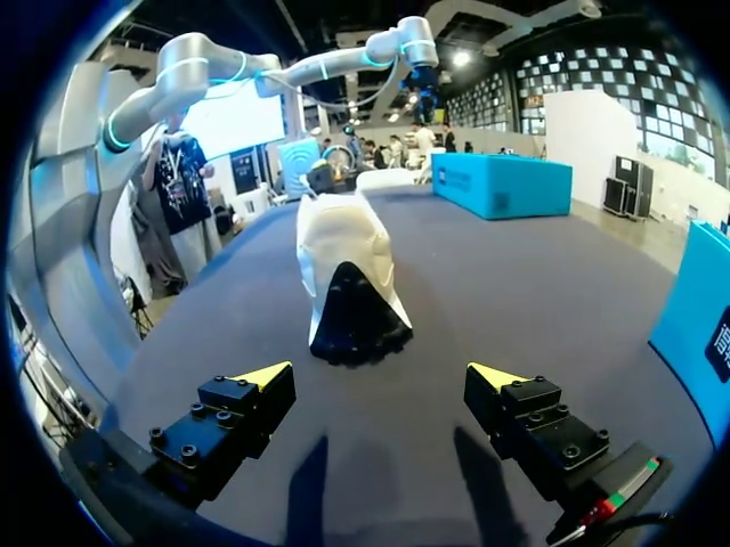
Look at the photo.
Query: Could you estimate how far the surface at (x=293, y=316) is from the camera in mm? Leave out the unit.
Result: 258
Query: In this picture, how far from the camera is the surface at (x=520, y=316) in mm? Leave out the unit.
Result: 213
Query: Can you tell how far the surface at (x=376, y=277) is from the camera in mm? Leave out the unit.
Result: 178
Query: If you stretched a string from the surface at (x=418, y=484) straight to the surface at (x=376, y=277), how long would it be in mm? Leave out the unit.
Result: 145
Query: Camera-to-surface at (x=418, y=484) range in mm? Leave out the unit.
Result: 100
Query: How far off is the surface at (x=460, y=143) from whoever took this picture in mm? Leave out the unit.
Result: 5644
Query: Say whether the surface at (x=581, y=341) is located less than 72mm from the camera that shot this. Write 1 for yes and 0 for no.
Result: 0
Query: Distance of the surface at (x=502, y=278) from the lens in mm? Leave out the unit.
Result: 277
